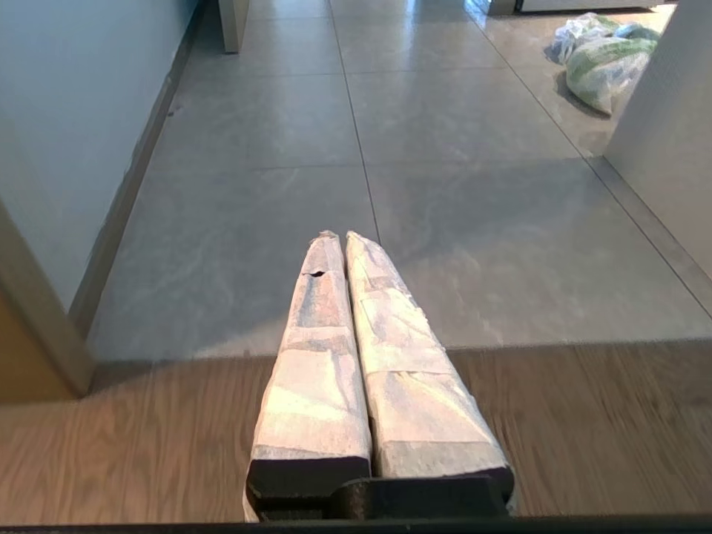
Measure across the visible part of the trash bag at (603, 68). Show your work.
Physical span ≈ 24.0 cm
Edge pixels: (583, 102), (621, 38)
Span in the image = √((621 - 583)² + (102 - 38)²) = 74 px
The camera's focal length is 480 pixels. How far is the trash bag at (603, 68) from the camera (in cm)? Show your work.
Depth = focal length × physical span / span in the image = 480 × 24.0 / 74 = 155.7 cm
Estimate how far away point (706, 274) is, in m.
1.006
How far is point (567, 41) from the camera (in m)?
1.751
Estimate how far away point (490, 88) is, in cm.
164.3
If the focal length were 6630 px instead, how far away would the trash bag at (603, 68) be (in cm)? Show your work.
Depth = focal length × physical span / span in the image = 6630 × 24.0 / 74 = 2150.3 cm
